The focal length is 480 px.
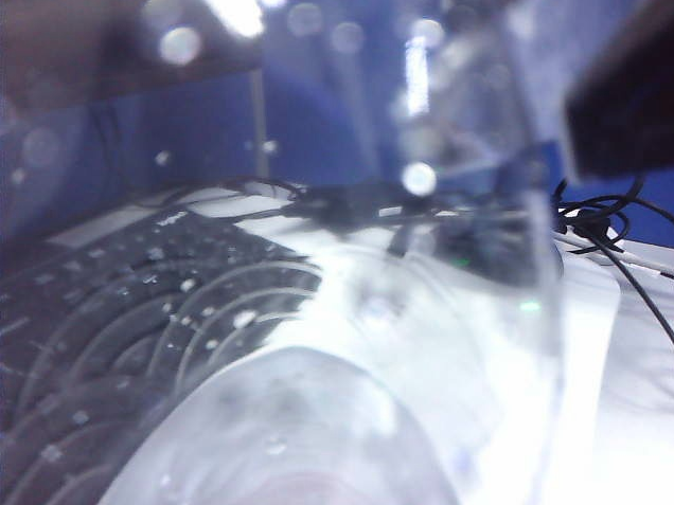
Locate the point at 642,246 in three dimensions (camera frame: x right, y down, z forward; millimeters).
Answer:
(327, -7, 510)

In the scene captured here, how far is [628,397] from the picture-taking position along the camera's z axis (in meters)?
0.31

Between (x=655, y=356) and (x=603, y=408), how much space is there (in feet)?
0.26

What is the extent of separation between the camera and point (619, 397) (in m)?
0.31

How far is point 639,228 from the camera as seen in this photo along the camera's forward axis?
517 millimetres

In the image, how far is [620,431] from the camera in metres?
0.28

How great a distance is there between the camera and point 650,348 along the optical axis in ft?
1.15

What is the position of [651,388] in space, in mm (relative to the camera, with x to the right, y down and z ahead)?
(209, 90, 317)

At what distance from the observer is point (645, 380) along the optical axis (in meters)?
0.32

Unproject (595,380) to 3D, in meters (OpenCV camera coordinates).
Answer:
(0.147, 0.073, 0.273)

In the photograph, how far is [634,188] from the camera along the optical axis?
1.197 ft

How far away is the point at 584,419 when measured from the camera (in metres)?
0.25

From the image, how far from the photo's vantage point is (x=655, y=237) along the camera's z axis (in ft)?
1.69
